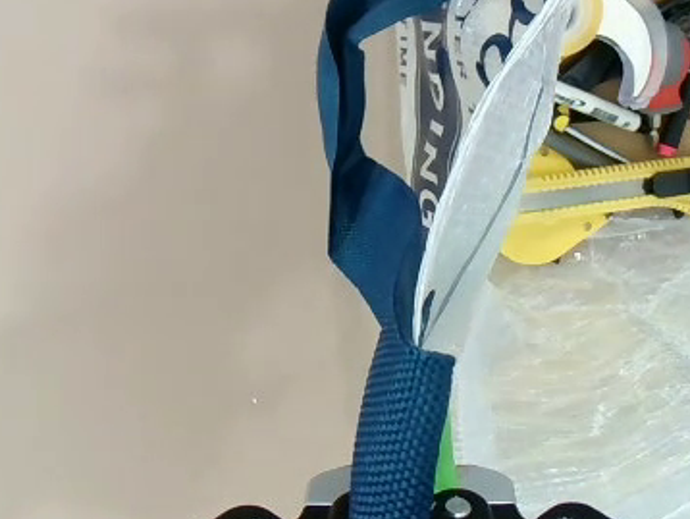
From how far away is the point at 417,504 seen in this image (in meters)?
0.10

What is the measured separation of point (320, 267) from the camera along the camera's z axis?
0.38 metres

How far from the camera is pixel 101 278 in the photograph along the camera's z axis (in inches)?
14.79

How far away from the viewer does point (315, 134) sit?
1.180 feet

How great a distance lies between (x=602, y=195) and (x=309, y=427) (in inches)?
8.46

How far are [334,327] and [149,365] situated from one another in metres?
0.11

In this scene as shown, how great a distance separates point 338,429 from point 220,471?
7.9 centimetres

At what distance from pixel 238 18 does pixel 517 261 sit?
19.1 cm

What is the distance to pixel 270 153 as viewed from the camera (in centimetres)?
36.2

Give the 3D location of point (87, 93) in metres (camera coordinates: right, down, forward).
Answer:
(-0.137, -0.086, 0.347)

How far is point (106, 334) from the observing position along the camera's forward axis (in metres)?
0.39

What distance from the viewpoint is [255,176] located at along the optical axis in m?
0.36

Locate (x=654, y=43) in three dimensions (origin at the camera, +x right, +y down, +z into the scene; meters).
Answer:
(0.142, -0.102, 0.293)

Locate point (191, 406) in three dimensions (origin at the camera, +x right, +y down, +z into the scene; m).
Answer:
(-0.092, 0.086, 0.401)

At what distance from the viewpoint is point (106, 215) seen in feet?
1.20

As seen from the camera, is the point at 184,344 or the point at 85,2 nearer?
the point at 85,2

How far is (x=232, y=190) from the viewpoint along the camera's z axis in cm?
36.6

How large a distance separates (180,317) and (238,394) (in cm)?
5.7

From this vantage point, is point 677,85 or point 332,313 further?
point 332,313

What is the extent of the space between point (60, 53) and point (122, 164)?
0.07 meters
